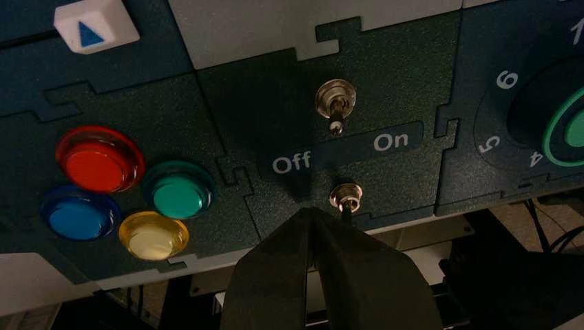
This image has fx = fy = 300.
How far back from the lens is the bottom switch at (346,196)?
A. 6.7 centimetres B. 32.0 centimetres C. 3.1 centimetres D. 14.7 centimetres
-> D
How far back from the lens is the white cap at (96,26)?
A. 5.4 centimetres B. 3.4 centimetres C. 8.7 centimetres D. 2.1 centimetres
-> C
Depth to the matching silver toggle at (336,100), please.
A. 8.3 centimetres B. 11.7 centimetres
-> B
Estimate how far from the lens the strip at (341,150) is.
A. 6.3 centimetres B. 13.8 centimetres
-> B
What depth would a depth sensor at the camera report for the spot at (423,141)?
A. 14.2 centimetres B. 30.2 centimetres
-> A
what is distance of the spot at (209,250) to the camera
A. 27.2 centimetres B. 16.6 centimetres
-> B
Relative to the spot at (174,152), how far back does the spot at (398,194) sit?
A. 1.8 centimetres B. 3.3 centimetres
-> B
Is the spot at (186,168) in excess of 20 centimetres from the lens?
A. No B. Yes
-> A
